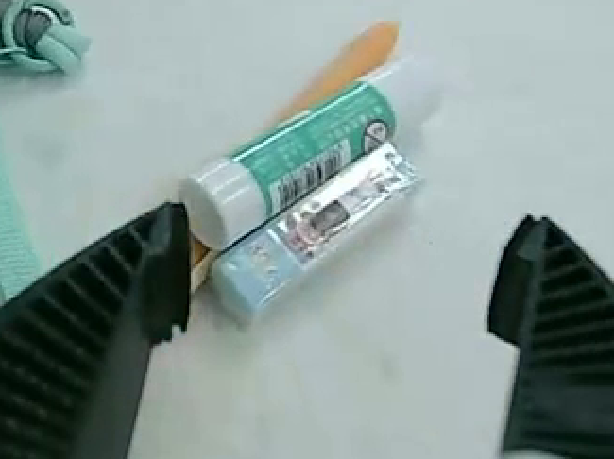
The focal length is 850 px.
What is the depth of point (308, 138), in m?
0.217
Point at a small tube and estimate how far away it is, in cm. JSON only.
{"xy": [289, 248], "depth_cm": 20.3}
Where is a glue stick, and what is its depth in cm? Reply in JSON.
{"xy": [229, 197], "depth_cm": 20.1}
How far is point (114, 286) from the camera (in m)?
0.114
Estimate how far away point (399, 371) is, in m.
0.204
